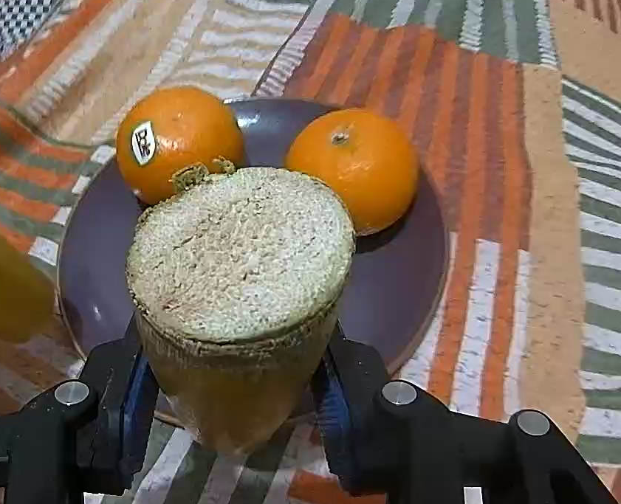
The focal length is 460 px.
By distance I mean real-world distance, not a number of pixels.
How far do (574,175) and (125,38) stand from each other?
1.146 ft

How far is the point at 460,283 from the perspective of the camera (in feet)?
0.70

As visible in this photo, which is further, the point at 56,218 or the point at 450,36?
the point at 450,36

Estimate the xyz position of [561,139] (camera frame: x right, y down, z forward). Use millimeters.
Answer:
(181, -71, 280)

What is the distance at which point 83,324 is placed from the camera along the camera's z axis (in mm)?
193

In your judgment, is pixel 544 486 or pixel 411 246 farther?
pixel 411 246

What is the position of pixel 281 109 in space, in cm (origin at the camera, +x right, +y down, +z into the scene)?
(-1.6, -8.4, 26.0)

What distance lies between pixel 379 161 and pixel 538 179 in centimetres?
11.7

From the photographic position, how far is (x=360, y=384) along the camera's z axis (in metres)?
0.09

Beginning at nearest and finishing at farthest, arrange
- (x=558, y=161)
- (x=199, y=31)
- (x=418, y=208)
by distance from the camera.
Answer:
(x=418, y=208), (x=558, y=161), (x=199, y=31)

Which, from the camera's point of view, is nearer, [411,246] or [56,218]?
[411,246]

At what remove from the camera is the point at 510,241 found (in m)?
0.23

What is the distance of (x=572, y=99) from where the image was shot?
29.9cm

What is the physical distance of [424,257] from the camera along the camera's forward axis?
0.21 m

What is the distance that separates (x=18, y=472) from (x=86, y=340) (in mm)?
147

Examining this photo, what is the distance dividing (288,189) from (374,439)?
0.05 metres

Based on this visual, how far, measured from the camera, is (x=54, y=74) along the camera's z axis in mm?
280

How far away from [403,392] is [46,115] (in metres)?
0.31

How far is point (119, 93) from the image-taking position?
1.016ft

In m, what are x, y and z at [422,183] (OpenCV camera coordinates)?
(0.058, -0.033, 0.226)

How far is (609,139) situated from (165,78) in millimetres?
349

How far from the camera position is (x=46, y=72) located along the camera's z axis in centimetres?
27.8

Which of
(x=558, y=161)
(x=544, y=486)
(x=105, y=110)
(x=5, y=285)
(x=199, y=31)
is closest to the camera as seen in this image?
(x=544, y=486)
